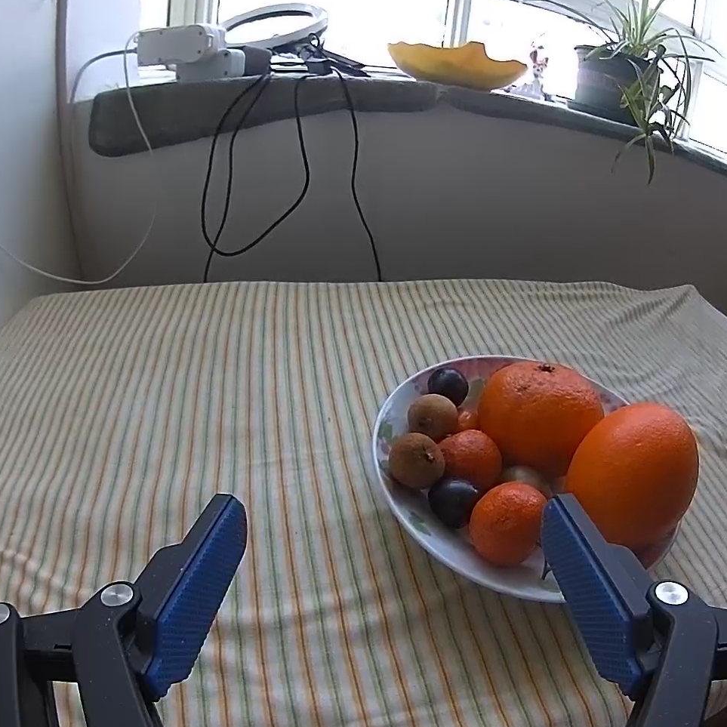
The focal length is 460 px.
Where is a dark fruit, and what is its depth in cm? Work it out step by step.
Pixel: (451, 500)
Edges: (441, 522), (460, 479)
Span in pixels = sqrt((460 - 441)^2 + (522 - 479)^2) = 47 px
Real span ≈ 2.1 cm
Distance from the camera = focal length * real span / span in pixels = 460 * 2.1 / 47 = 20.6 cm
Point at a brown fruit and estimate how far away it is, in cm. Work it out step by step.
Pixel: (417, 466)
Edges: (388, 460), (444, 460)
Span in pixels = 444 - 388 = 56 px
Real span ≈ 2.6 cm
Distance from the camera = focal length * real span / span in pixels = 460 * 2.6 / 56 = 21.4 cm
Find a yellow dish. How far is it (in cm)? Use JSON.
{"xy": [468, 67], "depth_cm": 45.2}
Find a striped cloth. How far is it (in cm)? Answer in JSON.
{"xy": [358, 684], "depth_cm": 16.0}
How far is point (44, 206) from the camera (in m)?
0.394
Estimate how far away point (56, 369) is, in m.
0.294
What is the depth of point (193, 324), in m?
0.356
